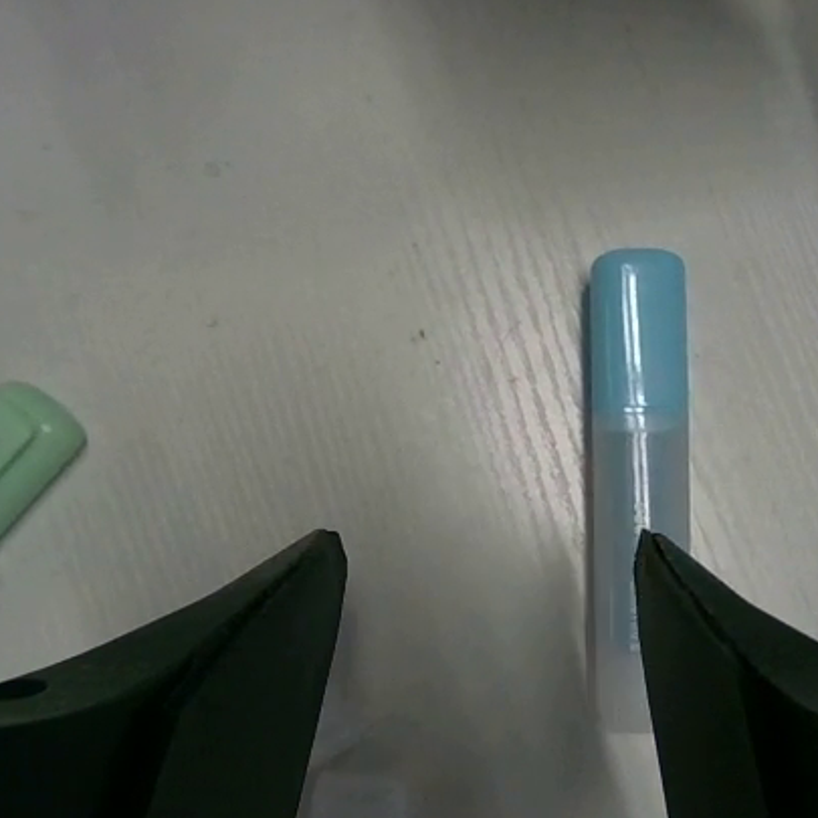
> The light blue pen at [635, 285] — how far ahead of the fingertips along the approach axis, in centimeters?
~7.4 cm.
> how far sideways is the green marker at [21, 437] from the tool tip
Report lengths in centimeters.
11.4 cm to the left.
> left/right distance from the fingertips to the light blue pen at [635, 285]
Report lengths in centimeters.
3.3 cm to the right.
